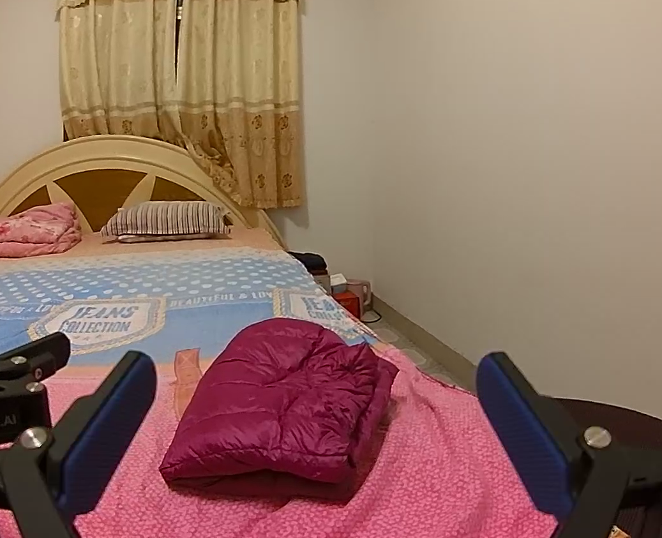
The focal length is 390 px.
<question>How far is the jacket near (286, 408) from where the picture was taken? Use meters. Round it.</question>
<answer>~0.35 meters.</answer>
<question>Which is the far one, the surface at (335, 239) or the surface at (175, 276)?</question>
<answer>The surface at (335, 239).</answer>
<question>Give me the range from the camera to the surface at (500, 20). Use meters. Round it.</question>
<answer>~1.19 meters.</answer>
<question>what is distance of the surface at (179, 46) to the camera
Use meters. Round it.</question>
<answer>~1.84 meters.</answer>
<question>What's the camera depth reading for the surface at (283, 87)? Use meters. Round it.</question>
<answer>~2.10 meters.</answer>
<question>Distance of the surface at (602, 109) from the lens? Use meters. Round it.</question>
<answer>~0.89 meters.</answer>
